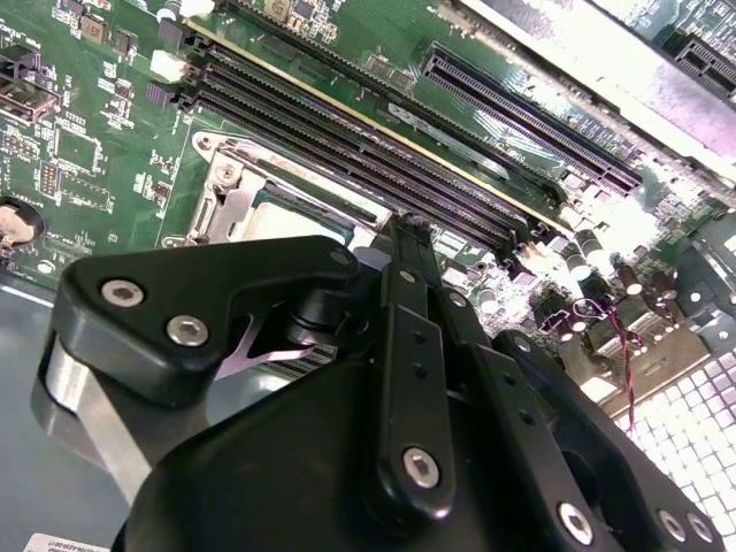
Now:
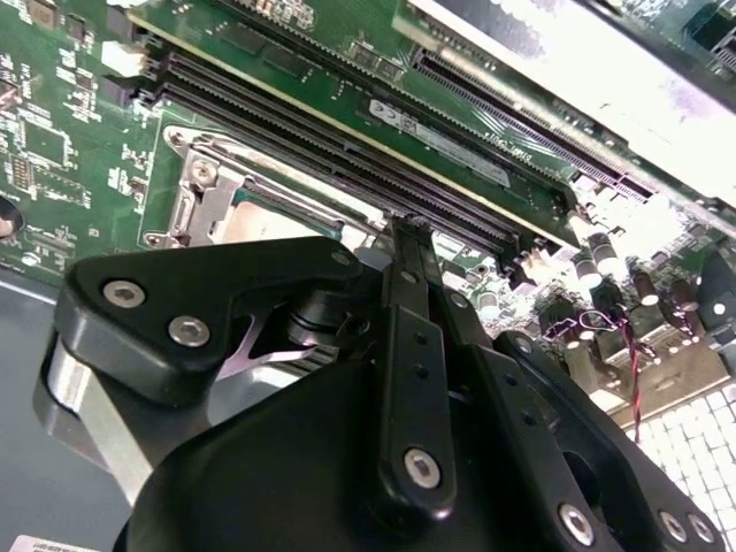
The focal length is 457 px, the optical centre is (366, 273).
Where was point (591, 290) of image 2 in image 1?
[580, 283]
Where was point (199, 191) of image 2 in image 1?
[221, 194]
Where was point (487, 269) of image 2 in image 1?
[485, 266]
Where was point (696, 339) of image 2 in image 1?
[677, 326]
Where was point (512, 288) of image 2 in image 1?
[511, 278]
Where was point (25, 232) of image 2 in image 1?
[44, 239]
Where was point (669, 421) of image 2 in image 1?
[659, 402]
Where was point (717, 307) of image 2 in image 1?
[693, 296]
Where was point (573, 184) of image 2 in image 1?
[562, 183]
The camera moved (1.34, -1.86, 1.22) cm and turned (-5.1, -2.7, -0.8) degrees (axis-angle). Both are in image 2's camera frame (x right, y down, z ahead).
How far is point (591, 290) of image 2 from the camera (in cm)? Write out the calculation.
Match in image 1: (580, 283)
Lens distortion: small
Corrected for the turn = (580, 283) rotated by (5.1, 2.7, 0.8) degrees = (607, 245)
Parallax in y = 245 − 290 = -45 px
Pixels from centre = 245 − 273 = -28 px
Depth = (focal length × move down − pixels from centre × move ahead) ÷ parallax = (457 × (-1.86) − (-28) × 1.22) ÷ (-45) = (-850.02 − (-34.16)) ÷ (-45) = -815.86 ÷ (-45) = 18.1 cm
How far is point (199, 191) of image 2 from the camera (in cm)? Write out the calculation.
Match in image 1: (221, 194)
Lens distortion: small
Corrected for the turn = (221, 194) rotated by (5.1, 2.7, 0.8) degrees = (243, 151)
Parallax in x = 243 − 199 = 44 px
Pixels from centre = 243 − 366 = -123 px
Depth = (focal length × move right − pixels from centre × move ahead) ÷ parallax = (457 × 1.34 − (-123) × 1.22) ÷ 44 = (612.38 − (-150.06)) ÷ 44 = 762.44 ÷ 44 = 17.3 cm
